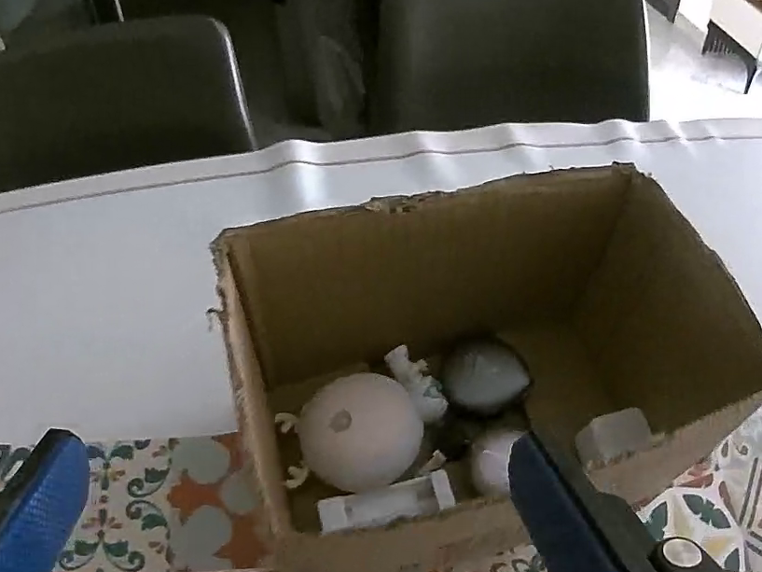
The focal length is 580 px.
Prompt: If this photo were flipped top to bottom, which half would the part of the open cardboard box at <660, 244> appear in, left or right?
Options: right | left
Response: right

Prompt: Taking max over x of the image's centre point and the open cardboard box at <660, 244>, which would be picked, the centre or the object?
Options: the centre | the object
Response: the object

